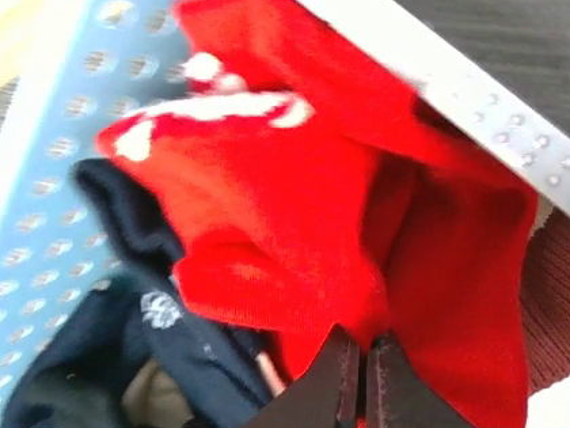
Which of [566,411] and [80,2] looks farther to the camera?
[566,411]

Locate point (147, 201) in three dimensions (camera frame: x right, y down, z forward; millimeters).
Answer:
(-42, -3, 191)

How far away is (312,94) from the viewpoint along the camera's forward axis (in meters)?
0.14

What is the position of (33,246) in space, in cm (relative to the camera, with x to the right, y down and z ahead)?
(-8.2, 1.1, 20.7)

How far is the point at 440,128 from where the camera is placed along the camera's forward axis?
132mm

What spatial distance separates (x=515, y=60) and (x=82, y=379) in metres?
0.20

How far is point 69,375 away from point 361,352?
16.9 cm

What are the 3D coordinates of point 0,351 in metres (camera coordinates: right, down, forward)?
(-0.106, 0.052, 0.235)

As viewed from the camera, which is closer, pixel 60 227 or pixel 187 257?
pixel 187 257

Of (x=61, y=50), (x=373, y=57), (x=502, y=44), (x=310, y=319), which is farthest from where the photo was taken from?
(x=502, y=44)

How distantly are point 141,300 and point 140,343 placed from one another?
0.059 ft

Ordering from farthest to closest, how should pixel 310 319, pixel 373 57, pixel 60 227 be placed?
pixel 60 227
pixel 310 319
pixel 373 57

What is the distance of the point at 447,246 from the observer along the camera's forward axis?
14.6 cm

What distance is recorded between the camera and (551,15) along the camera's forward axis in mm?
177

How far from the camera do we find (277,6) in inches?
5.62

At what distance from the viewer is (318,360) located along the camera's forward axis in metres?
0.11

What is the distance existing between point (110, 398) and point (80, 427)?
0.02 metres

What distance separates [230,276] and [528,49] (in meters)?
0.12

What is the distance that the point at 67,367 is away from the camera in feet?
0.83

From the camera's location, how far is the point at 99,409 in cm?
22.9

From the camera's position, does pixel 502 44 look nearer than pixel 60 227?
Yes

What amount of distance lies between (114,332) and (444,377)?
160mm

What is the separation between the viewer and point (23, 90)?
0.17 metres
